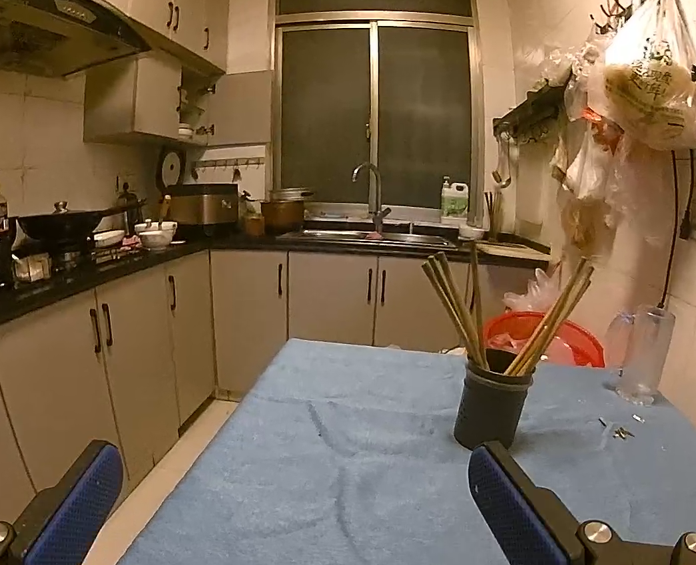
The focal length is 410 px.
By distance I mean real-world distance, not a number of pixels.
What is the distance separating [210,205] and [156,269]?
455mm

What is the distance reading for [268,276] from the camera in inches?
67.85

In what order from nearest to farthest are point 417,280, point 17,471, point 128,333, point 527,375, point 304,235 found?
point 527,375 < point 17,471 < point 128,333 < point 417,280 < point 304,235

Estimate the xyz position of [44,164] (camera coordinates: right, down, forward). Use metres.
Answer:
(-1.187, -0.517, 1.265)

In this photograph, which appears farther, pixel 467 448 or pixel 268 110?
pixel 268 110

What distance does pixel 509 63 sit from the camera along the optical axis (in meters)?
1.908

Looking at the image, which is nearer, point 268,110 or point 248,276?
point 248,276

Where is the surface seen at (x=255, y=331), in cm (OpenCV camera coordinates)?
(-41.3, 21.6, 178.8)

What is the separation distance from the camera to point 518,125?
170.7cm

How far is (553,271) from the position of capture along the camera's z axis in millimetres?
1477

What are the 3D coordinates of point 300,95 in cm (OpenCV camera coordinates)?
(-24.2, -108.3, 217.4)

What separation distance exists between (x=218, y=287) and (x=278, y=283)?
11.07 inches

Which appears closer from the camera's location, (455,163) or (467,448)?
(467,448)

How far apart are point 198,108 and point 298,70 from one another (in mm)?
608

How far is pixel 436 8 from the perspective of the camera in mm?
1977

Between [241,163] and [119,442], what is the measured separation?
162.3 centimetres

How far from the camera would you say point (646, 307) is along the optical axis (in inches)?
22.37

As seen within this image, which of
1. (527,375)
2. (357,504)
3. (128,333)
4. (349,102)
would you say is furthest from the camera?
(349,102)

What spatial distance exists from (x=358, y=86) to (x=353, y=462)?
7.097 feet

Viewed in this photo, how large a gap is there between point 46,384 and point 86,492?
998 millimetres

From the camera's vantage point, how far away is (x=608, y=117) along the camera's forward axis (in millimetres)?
706

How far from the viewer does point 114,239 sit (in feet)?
4.755

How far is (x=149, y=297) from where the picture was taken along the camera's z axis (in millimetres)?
1269
